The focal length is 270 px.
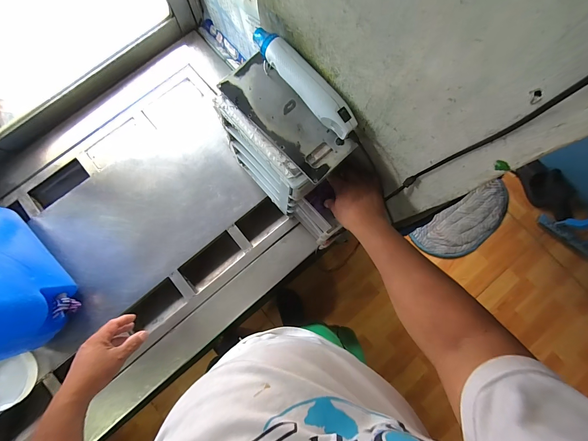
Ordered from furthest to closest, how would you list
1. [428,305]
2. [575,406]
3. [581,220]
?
1. [581,220]
2. [428,305]
3. [575,406]

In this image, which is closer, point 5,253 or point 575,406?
point 575,406

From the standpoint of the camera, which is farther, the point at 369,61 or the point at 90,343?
the point at 90,343

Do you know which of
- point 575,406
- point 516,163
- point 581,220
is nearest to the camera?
point 575,406

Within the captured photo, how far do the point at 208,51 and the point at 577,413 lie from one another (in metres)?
0.911

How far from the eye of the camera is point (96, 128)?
0.698m

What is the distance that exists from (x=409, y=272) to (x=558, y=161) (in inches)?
51.62

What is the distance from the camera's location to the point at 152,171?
2.223 ft

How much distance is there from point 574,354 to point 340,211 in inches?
52.52

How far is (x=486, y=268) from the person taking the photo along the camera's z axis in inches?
46.42

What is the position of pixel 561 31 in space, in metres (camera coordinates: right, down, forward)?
(0.182, -0.128, 0.186)

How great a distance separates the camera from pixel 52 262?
23.63 inches

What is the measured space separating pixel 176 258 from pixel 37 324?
26.9 cm

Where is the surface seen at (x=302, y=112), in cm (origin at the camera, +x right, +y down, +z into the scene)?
(1.4, -18.0, 45.6)

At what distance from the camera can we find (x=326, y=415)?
264 millimetres

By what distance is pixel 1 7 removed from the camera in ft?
2.417

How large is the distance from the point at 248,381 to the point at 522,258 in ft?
4.451

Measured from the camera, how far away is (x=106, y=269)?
651mm

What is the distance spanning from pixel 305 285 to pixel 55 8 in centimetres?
126.6

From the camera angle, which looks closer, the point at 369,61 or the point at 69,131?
the point at 369,61

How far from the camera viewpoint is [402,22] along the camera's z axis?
0.884 ft

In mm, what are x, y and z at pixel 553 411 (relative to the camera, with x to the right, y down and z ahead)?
(186, 137, 197)

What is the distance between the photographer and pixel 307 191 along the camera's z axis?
0.493 metres
